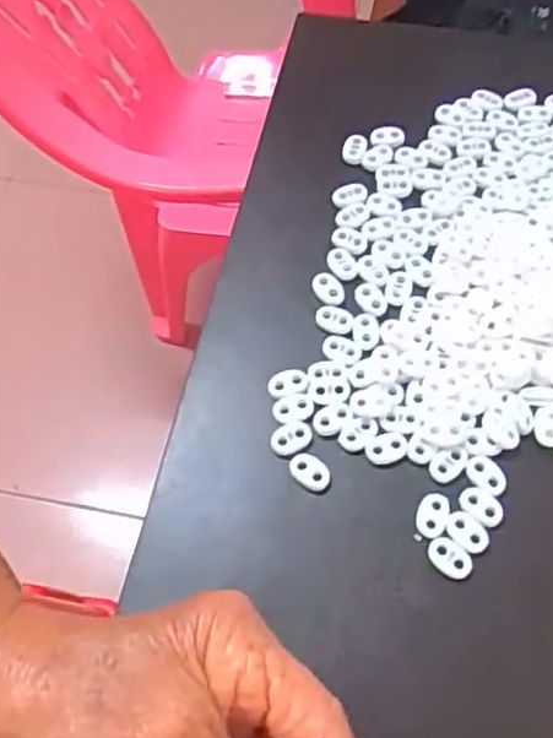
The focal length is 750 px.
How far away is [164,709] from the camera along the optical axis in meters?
0.21

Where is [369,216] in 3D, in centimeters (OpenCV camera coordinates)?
(5.9, -9.6, 46.5)

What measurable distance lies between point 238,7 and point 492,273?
0.94m

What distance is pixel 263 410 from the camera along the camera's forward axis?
16.24 inches

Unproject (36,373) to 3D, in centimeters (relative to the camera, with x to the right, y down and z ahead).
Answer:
(-59.0, 0.9, 186.6)

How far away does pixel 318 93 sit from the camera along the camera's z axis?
637 millimetres

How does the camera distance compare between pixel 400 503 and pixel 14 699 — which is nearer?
pixel 14 699

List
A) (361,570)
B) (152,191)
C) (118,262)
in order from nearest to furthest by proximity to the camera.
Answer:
(361,570)
(152,191)
(118,262)

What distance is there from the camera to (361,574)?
0.37 m

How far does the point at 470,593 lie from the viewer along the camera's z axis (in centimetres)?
36.5

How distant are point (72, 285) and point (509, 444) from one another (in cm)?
146.0

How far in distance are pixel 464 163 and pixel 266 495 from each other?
25.3 cm

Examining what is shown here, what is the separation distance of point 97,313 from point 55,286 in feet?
0.36

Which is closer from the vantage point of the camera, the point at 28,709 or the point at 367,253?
the point at 28,709

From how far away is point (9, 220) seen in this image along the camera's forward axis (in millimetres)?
1631

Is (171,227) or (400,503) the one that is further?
(171,227)

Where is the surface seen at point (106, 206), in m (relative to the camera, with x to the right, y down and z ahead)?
(-0.346, -0.331, 1.526)

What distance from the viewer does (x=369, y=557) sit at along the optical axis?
37.6 centimetres

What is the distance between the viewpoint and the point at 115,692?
0.21 metres

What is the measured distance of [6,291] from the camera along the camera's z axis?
1.76m

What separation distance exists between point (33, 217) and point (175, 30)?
1.873 ft

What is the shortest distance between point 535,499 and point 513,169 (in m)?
0.22

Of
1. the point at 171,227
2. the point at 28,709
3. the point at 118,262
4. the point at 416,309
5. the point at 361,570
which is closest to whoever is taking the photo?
the point at 28,709
